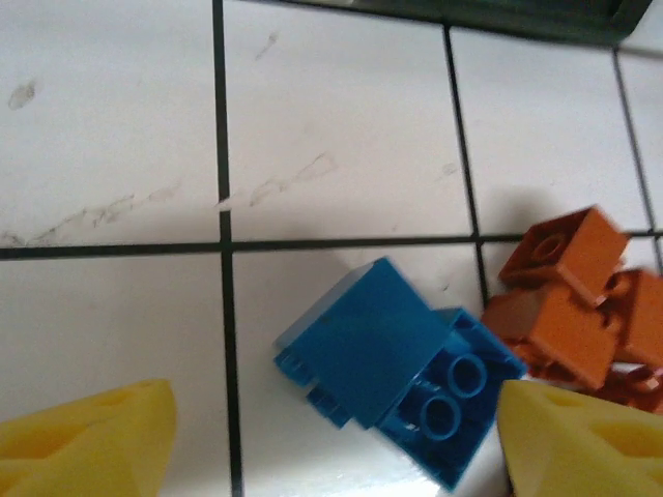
[request] Hey, the gripper's getting a bit close to the blue lego at <394, 362> — which way should it scoot sideways to back off?
[reply] left
[request] Please determine whether the tiles is within 0.06 m of the gripper's fingertips in straight-line distance.
[reply] No
[request] The tiles won't move. To reach it, does the blue lego at <394, 362> go up or down in the image?
[reply] up
[request] Moving forward 0.009 m, would the gripper's fingertips stop short of the blue lego at <394, 362>?
[reply] Yes
